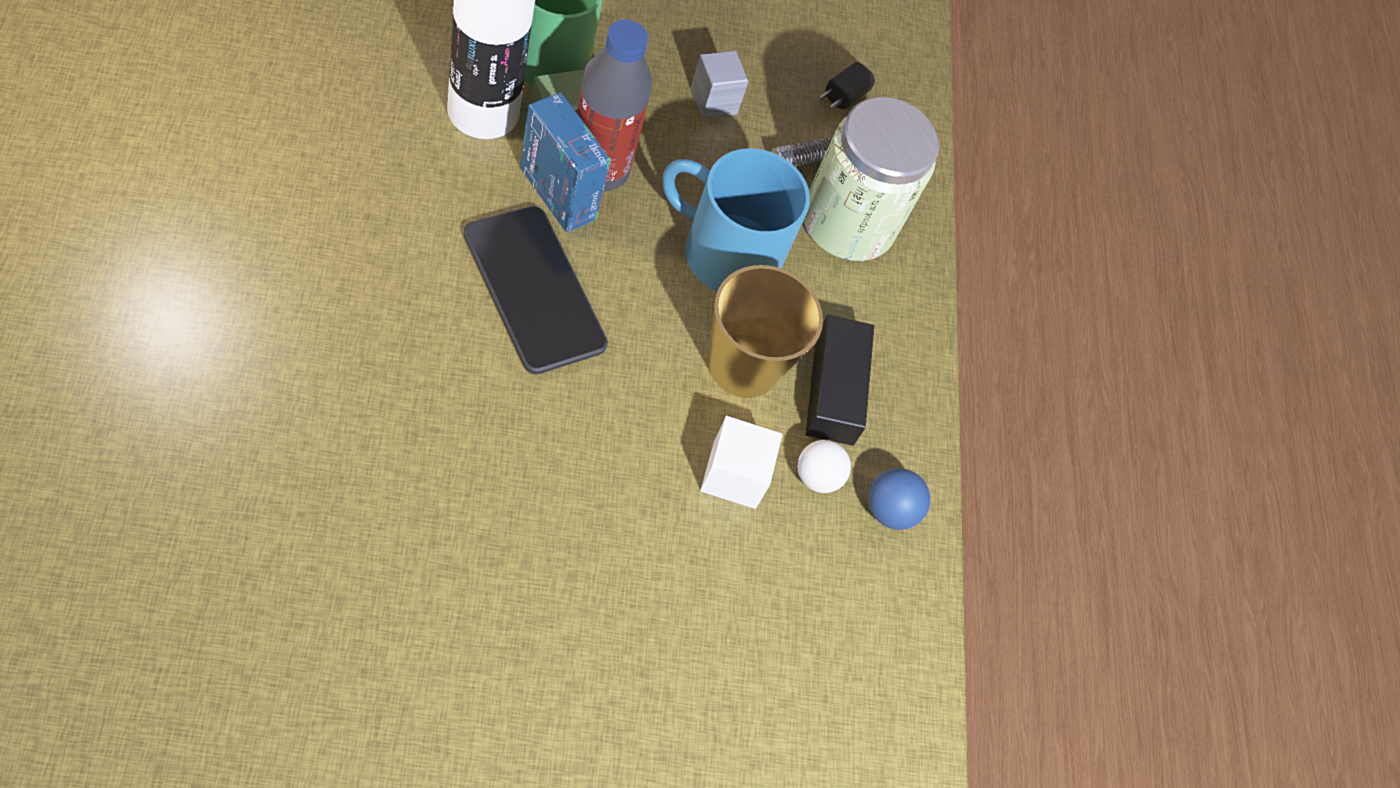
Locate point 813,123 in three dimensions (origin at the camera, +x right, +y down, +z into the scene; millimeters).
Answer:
(101, -240, 1226)

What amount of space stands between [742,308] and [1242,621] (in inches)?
47.64

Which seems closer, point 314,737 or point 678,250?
point 314,737

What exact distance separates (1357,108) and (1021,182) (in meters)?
0.73

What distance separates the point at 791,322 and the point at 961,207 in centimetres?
121.4

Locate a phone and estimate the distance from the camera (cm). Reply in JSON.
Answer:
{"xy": [535, 289], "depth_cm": 107.9}

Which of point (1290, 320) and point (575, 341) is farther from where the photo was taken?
point (1290, 320)

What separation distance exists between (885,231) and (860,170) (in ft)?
0.24

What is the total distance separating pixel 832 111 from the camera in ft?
4.06

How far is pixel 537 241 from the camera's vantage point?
1.10 meters

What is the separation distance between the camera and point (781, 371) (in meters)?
1.03

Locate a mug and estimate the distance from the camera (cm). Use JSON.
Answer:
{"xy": [746, 200], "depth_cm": 113.8}

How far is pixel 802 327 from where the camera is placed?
1.06 metres

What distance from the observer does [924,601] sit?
1030 millimetres

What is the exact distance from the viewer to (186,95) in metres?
1.11

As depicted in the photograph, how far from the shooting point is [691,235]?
3.649 feet

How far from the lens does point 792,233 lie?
1.06 m

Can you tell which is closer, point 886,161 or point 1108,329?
point 886,161

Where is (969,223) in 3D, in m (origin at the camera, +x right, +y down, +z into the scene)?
(0.428, -0.271, 2.194)
